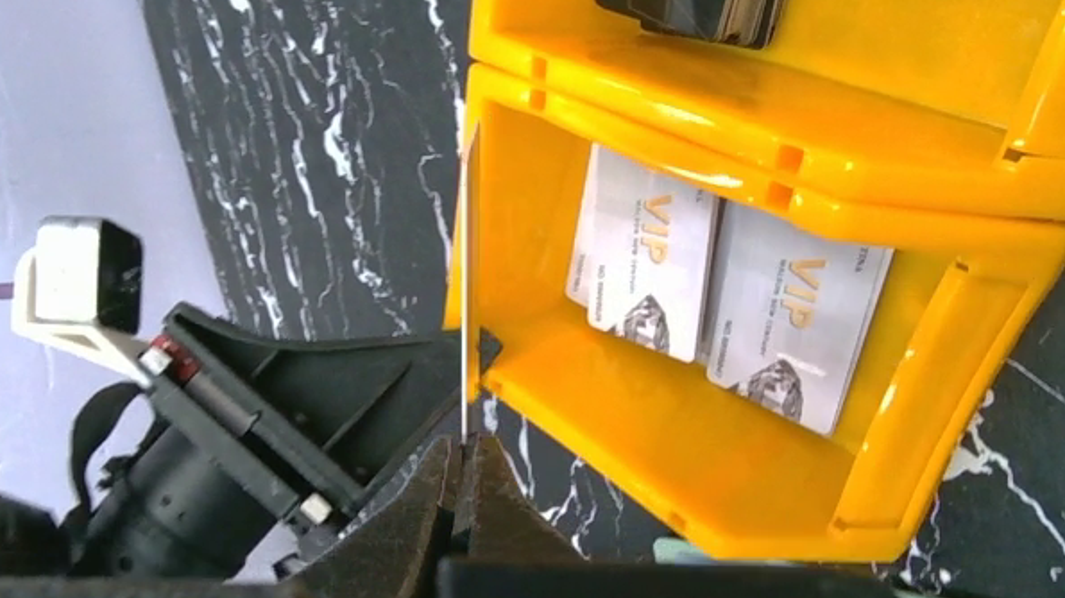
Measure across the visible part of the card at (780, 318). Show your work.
True span ≈ 5.9 cm
Endpoints: (711, 297), (861, 343)
Span in pixels = √((861 − 711)² + (343 − 297)²) = 157 px
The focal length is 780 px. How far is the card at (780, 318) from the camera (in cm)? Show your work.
Distance = focal length × true span ÷ span in pixels = 780 × 5.9 ÷ 157 = 29.3 cm
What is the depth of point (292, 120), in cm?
51.8
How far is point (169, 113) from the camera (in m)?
0.67
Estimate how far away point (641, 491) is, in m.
0.27
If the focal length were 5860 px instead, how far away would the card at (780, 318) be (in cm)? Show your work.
Distance = focal length × true span ÷ span in pixels = 5860 × 5.9 ÷ 157 = 220.2 cm
